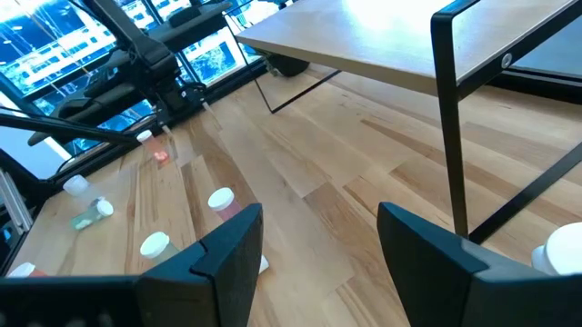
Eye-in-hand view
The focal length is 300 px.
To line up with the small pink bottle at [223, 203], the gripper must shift left.
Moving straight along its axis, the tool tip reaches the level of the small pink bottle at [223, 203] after sixteen centimetres.
